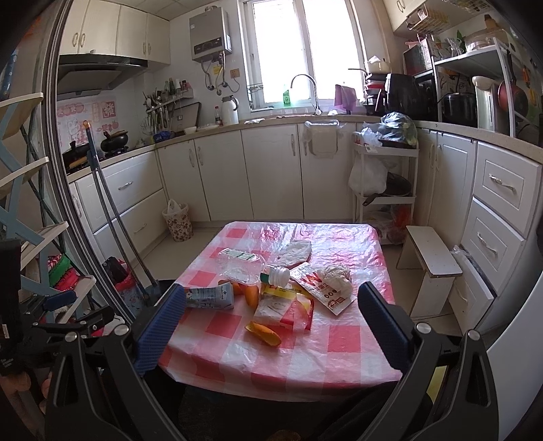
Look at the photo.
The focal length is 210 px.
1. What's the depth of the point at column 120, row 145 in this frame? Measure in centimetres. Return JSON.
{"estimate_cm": 123.9}
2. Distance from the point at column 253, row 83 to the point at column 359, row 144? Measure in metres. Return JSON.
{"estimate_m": 1.260}
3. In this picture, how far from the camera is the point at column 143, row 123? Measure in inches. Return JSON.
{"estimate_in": 66.2}
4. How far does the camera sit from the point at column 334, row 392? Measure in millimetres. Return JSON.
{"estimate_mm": 229}
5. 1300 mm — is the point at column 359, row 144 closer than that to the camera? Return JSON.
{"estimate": true}
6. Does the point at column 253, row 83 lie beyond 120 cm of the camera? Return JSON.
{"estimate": true}
